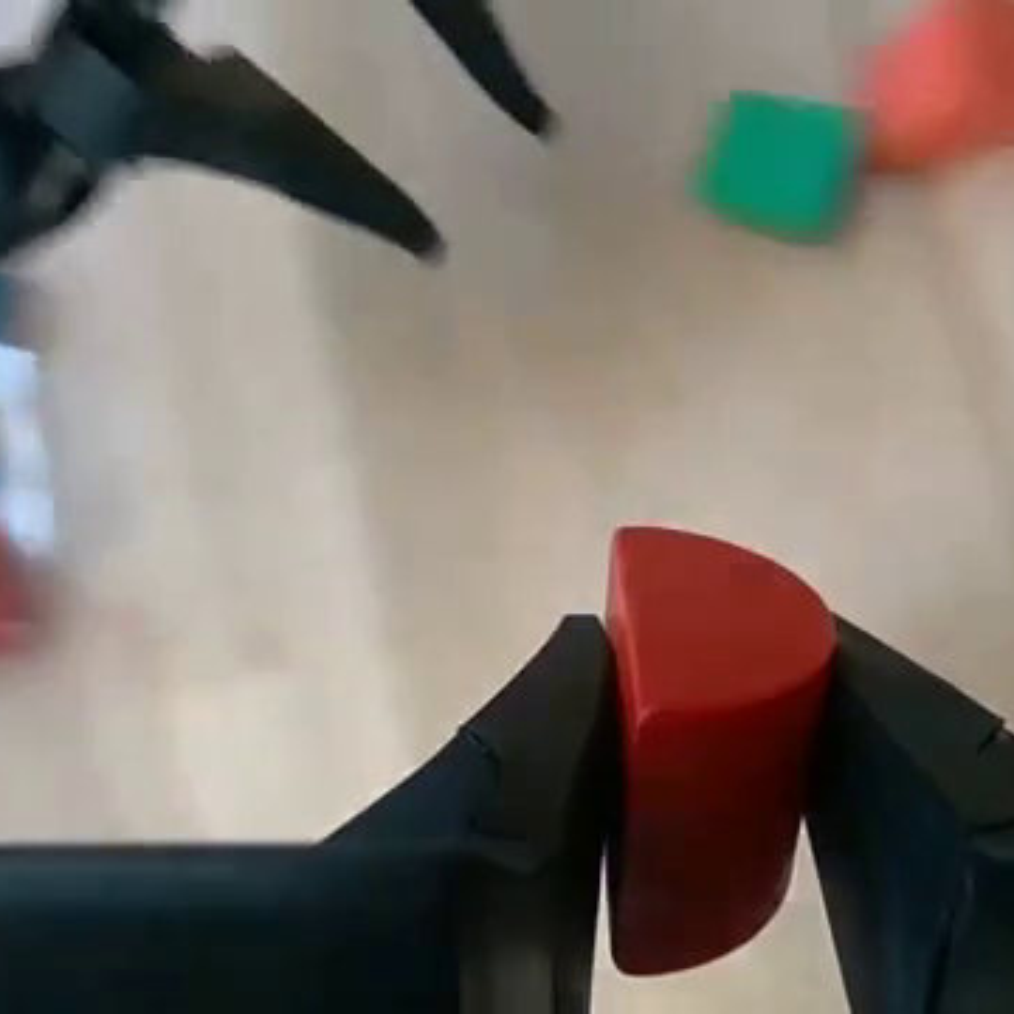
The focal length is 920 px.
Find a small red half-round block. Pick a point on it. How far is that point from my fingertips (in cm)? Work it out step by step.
Where the fingertips would meet: at (686, 677), depth: about 11.0 cm
Small red half-round block: at (719, 626), depth: about 8.9 cm
Forward = object depth - fingertip depth = 8.9 - 11.0 = -2.1 cm
Right of the fingertips: about 0.1 cm
Down from the fingertips: about -0.8 cm
Total distance = sqrt(forward^2 + right^2 + down^2) = sqrt((-2.1)^2 + 0.1^2 + (-0.8)^2) = 2.2 cm
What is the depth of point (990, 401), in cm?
22.5
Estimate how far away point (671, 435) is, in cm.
25.9
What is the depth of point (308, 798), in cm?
29.7
